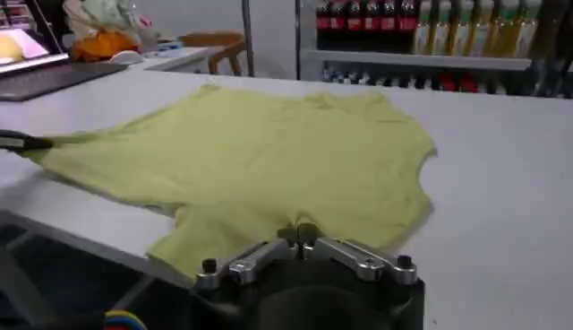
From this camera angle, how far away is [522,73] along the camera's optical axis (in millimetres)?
1215

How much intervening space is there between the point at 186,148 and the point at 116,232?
0.18 metres

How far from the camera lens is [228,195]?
35.0 centimetres

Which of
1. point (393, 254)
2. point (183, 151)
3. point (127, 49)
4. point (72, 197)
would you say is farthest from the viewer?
point (127, 49)

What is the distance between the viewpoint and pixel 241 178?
1.263 feet

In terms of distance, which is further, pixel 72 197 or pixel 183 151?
pixel 183 151

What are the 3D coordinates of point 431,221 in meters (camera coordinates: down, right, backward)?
(0.052, 0.146, -0.305)

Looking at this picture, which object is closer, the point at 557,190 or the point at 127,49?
the point at 557,190

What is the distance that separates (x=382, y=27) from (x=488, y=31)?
402 millimetres

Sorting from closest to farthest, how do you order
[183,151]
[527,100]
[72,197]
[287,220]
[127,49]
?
1. [287,220]
2. [72,197]
3. [183,151]
4. [527,100]
5. [127,49]

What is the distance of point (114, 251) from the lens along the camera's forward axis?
0.955ft

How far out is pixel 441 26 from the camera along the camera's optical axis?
1.19 meters

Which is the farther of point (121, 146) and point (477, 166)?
point (121, 146)

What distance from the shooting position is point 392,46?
4.325ft

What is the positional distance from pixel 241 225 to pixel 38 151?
34.2 cm

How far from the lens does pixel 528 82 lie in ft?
3.78

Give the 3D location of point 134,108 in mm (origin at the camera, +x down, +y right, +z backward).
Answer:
(-136, -336, -637)

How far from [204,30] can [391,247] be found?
239.8 cm

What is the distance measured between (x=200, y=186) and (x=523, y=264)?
13.33 inches

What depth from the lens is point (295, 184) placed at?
368 mm

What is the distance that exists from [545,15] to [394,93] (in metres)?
0.90

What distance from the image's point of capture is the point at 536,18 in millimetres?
1088

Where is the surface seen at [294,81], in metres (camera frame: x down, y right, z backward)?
(-0.230, 0.011, -0.760)
